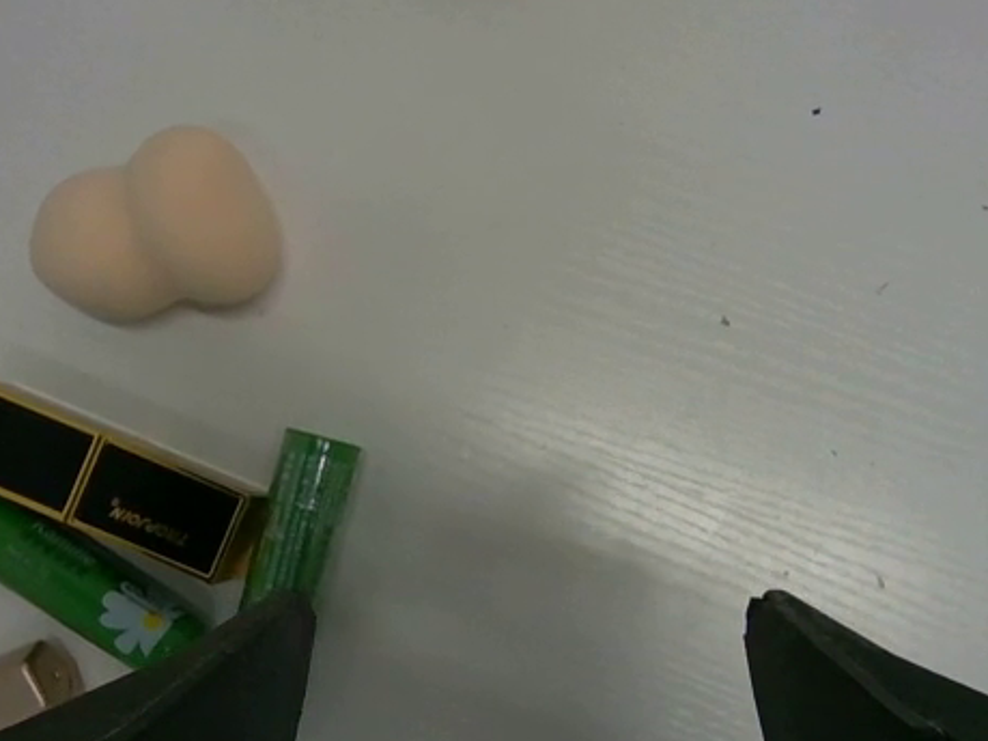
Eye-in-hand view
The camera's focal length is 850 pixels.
Would moving right or moving left take the gripper toward the green tube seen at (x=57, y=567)?
Left.

Looking across the image horizontally, which side of the box seen at (x=7, y=442) are the gripper fingers on?
Right.

With respect to the picture, does the box seen at (x=7, y=442) head down or up to reach the green tube?
Down.

